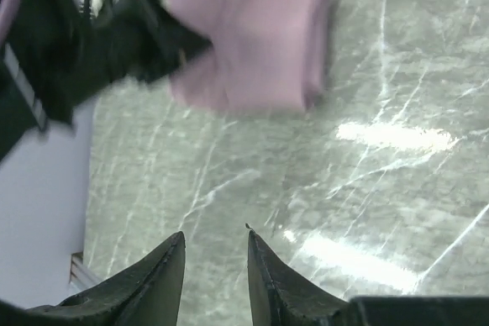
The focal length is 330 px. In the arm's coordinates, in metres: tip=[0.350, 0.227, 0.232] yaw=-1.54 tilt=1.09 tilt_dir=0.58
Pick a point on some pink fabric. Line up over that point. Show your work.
Pink fabric: at (264, 64)
Going straight down, the gripper lands at: (388, 216)
Error right in the picture ≈ -0.118 m
Error up in the picture ≈ 0.162 m
Picture right, in the arm's axes = (cos(yaw), sin(yaw)) = (cos(-1.54), sin(-1.54)) = (0.031, -1.000)
Picture up, in the arm's axes = (-sin(yaw), cos(yaw)) = (1.000, 0.031)
Move = error right × picture right + error up × picture up = -0.118 × (0.031, -1.000) + 0.162 × (1.000, 0.031) = (0.158, 0.123) m
Target = tip + move = (0.350, 0.227) + (0.158, 0.123) = (0.508, 0.350) m
Length of the move = √(0.158² + 0.123²) = 0.200 m
Lined up before the move (within 0.02 m)? 0.200 ≥ 0.02, so no
